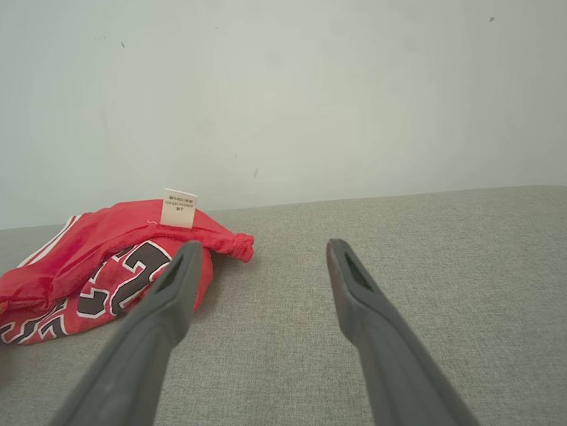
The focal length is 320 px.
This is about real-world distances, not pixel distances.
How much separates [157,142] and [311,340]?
1.624 feet

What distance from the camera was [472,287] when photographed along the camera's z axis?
253mm

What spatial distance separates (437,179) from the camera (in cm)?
56.8

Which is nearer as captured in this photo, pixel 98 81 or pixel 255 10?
pixel 255 10

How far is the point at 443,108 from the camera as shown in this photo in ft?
1.68

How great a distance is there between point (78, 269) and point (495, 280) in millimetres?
347

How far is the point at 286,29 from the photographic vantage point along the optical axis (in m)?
0.48

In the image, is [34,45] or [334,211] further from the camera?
[34,45]

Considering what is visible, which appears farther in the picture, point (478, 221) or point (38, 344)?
point (478, 221)

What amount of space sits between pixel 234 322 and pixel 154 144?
0.45 meters

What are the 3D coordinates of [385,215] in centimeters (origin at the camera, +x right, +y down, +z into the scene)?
(12.1, 0.3, 37.9)

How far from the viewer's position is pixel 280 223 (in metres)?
0.39

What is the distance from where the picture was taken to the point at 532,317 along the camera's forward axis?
0.22 m

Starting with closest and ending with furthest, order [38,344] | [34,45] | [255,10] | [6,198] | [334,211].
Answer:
[38,344] < [334,211] < [255,10] < [34,45] < [6,198]

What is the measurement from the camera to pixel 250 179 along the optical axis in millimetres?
602

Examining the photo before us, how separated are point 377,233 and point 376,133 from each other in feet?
0.86

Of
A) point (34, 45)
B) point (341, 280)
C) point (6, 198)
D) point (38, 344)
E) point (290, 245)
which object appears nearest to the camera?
point (341, 280)

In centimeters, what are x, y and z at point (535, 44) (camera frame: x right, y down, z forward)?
(37.1, -24.8, 46.0)

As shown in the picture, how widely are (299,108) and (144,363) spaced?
51.5 centimetres

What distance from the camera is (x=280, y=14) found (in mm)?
472

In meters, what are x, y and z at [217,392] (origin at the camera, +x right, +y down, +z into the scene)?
(-0.042, 0.114, 0.196)

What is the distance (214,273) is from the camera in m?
0.30

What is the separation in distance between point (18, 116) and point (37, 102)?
0.191 ft
